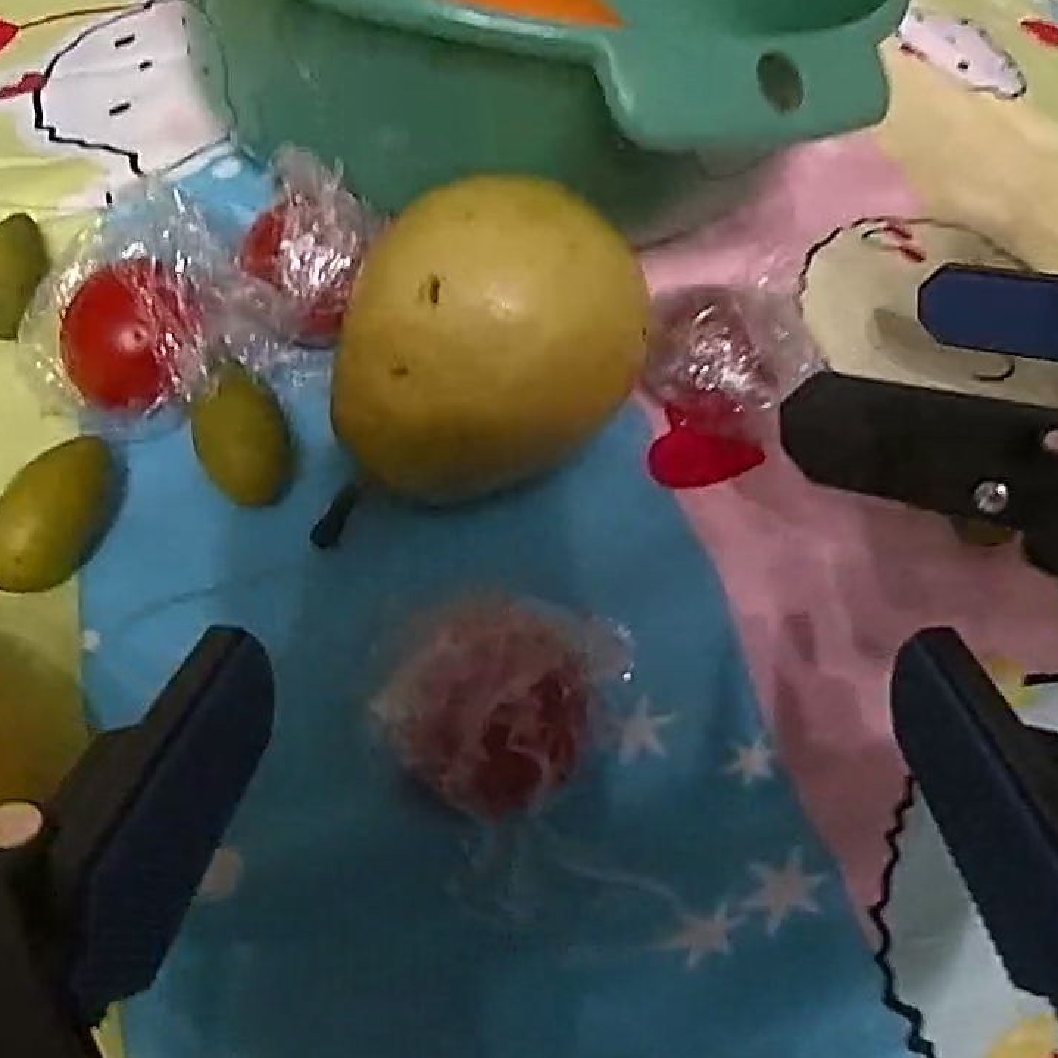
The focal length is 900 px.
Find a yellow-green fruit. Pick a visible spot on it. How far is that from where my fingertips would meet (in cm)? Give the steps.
Where the fingertips would meet: pixel (594, 633), depth ~ 13.1 cm
Yellow-green fruit: pixel (498, 317), depth ~ 14.7 cm
Forward = object depth - fingertip depth = 14.7 - 13.1 = 1.6 cm
Right of the fingertips ~ -1.6 cm
Down from the fingertips ~ -4.8 cm
Distance = sqrt(forward**2 + right**2 + down**2) = sqrt(1.6**2 + (-1.6)**2 + (-4.8)**2) = 5.3 cm
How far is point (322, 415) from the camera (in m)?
0.177
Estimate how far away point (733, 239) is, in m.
0.239
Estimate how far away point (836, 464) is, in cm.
14.0
